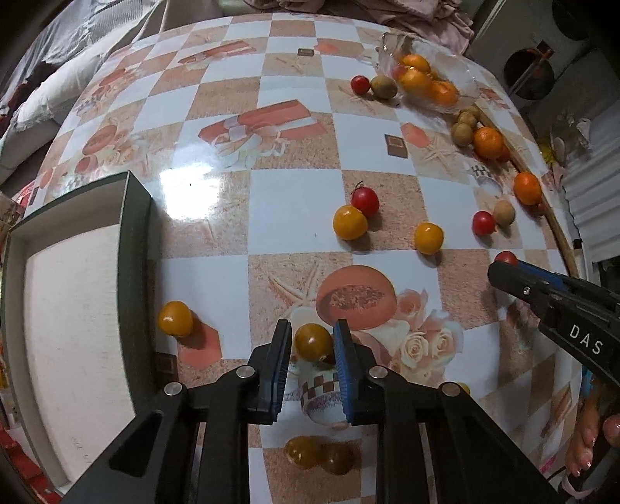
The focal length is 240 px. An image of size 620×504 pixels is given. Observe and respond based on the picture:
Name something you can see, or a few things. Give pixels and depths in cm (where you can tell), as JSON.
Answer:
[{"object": "yellow tomato", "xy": [313, 341], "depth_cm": 12.4}, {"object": "white tray", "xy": [73, 310]}]

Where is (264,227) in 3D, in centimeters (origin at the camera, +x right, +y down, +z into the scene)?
(-3.1, -2.4, 15.1)

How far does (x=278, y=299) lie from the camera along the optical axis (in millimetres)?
142

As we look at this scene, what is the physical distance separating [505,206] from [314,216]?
178 millimetres

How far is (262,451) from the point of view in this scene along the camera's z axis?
0.118 m

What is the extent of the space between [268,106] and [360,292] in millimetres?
173

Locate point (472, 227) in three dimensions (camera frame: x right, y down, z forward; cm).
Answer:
(13.8, -3.2, 17.2)

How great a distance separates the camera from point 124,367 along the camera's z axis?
0.286ft

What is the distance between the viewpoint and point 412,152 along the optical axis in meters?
0.181

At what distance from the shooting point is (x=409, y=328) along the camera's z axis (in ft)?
0.482

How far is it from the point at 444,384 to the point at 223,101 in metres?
0.254

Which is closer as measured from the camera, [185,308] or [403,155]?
[185,308]

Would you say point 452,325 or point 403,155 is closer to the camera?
point 452,325

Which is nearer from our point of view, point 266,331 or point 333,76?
point 266,331

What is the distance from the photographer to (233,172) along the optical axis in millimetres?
157

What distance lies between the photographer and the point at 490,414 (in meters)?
0.137

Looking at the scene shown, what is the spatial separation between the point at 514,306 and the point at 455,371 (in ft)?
0.304

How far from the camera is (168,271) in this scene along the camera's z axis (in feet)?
0.448
